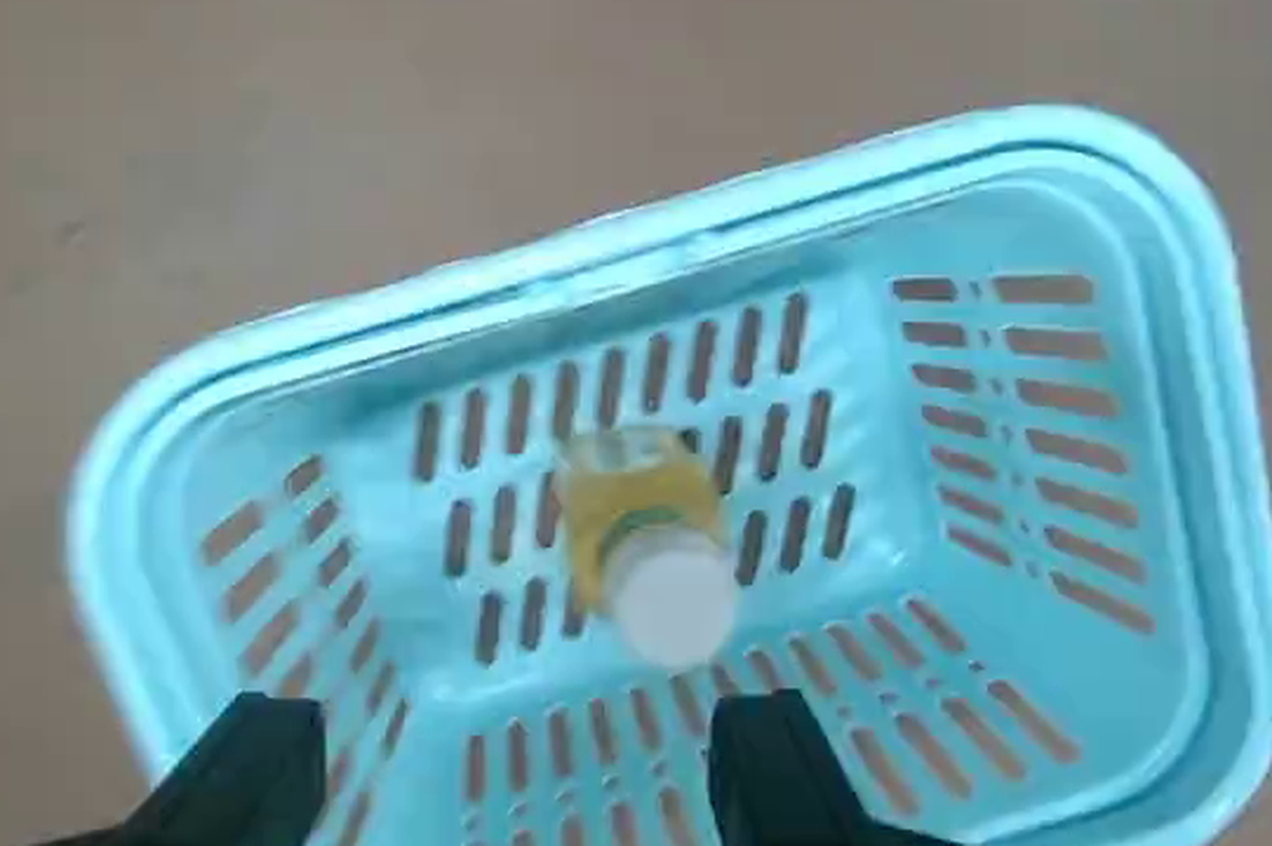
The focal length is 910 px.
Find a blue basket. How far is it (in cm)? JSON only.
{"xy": [946, 346], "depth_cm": 36.9}
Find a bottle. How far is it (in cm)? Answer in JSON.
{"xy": [650, 551], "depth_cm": 27.7}
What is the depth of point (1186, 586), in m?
0.278
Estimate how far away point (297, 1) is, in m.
0.384
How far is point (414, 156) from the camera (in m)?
0.398
